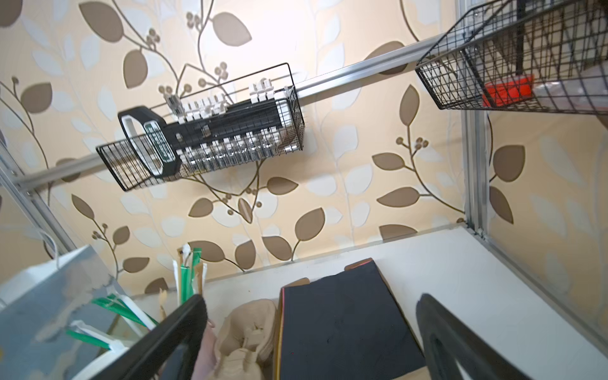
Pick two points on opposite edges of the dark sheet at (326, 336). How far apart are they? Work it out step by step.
Actual size: about 19.8 cm
Edges: (281, 351), (400, 314)
Size in pixels = sqrt((400 - 281)^2 + (351 - 314)^2) = 125 px
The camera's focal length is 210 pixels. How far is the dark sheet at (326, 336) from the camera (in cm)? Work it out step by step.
Depth = focal length * actual size / size in pixels = 210 * 19.8 / 125 = 33.3 cm
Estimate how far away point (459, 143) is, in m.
0.512
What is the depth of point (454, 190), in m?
0.548
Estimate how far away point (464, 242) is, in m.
0.495
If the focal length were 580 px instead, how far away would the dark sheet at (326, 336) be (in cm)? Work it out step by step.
Depth = focal length * actual size / size in pixels = 580 * 19.8 / 125 = 91.9 cm
